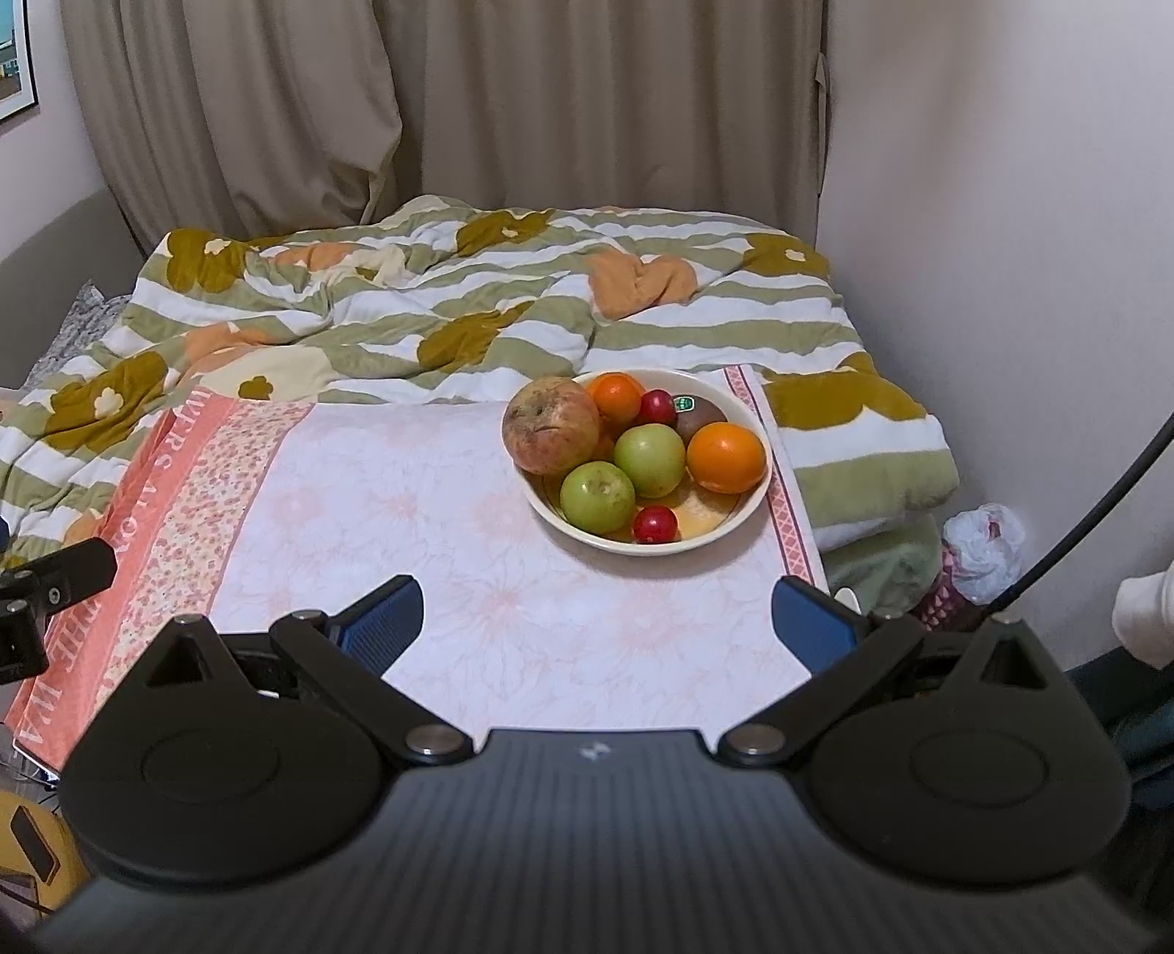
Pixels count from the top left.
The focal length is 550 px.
Pushing it away from the image centre, which direction does the white plastic bag near <984, 538> go: right or left?
Right.
Would pulling the white plastic bag near <984, 538> to the right bring it closer to the centre of the photo?
No.
